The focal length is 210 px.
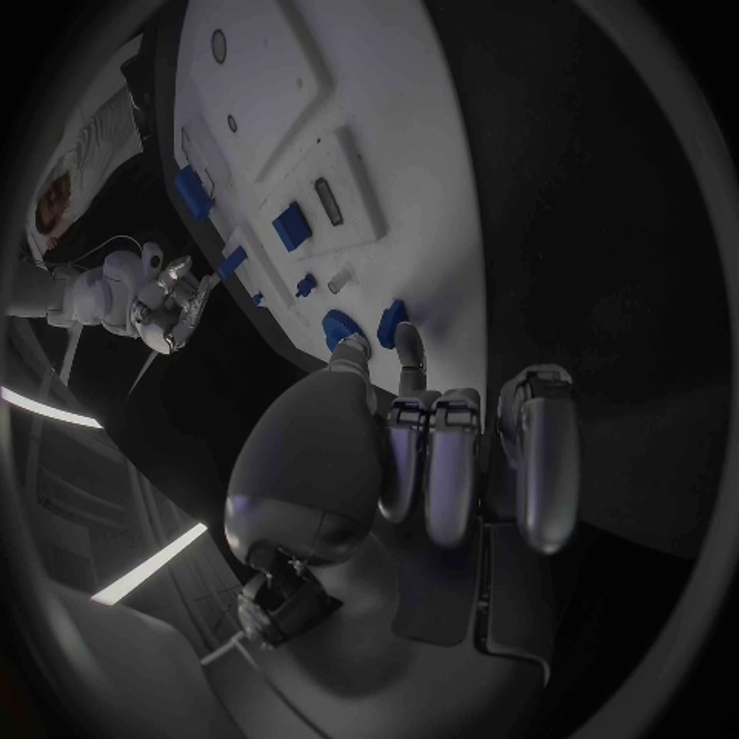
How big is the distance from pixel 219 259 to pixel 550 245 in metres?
0.581

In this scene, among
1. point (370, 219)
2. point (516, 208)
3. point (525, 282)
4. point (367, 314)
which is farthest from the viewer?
point (367, 314)

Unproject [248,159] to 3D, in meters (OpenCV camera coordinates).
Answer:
(-0.091, -0.123, 0.108)

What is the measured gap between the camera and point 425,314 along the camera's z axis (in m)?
0.134

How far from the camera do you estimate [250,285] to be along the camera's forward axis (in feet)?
0.975

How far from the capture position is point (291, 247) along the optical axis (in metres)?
0.133

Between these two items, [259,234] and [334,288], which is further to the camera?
[259,234]

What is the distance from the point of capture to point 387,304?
0.153m

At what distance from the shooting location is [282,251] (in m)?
0.194

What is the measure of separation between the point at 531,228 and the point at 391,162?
6.4cm

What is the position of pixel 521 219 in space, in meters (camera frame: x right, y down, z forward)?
(0.060, -0.049, 0.064)

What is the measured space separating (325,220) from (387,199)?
5.1cm

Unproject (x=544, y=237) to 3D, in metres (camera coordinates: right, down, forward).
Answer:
(0.070, -0.043, 0.062)

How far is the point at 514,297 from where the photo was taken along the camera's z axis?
9.3cm

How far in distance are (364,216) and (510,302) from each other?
3.47 inches

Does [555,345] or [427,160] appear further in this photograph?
[555,345]

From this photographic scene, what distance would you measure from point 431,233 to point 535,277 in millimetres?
53

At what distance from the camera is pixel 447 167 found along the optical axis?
0.065 meters

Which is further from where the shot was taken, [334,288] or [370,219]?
[334,288]

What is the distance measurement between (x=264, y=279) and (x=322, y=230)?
14.8 cm

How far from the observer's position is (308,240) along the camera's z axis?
0.150 metres

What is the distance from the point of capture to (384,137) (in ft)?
0.230

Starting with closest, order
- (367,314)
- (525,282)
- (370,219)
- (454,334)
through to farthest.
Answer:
(525,282) → (370,219) → (454,334) → (367,314)
